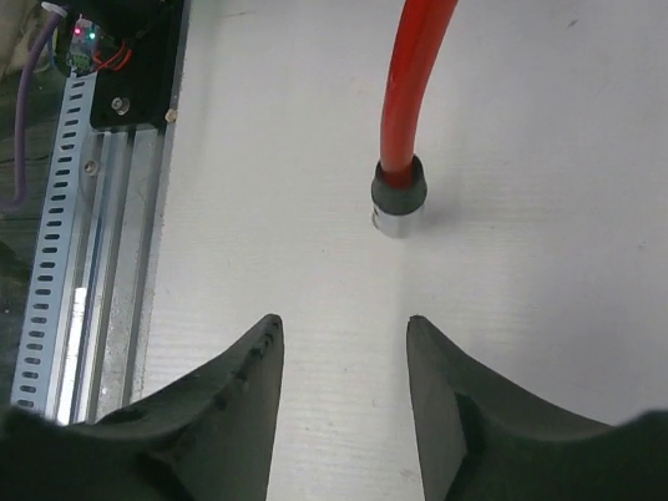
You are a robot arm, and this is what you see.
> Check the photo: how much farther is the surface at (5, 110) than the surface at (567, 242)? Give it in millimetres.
486 millimeters
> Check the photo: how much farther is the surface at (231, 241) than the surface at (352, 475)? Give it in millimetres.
60 millimeters
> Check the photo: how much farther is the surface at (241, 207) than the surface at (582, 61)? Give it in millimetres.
64 millimeters
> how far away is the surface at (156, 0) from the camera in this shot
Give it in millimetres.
383 millimeters
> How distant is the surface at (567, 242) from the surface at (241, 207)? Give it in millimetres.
206 millimeters
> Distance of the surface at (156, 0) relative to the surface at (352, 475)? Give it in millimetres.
370 millimeters
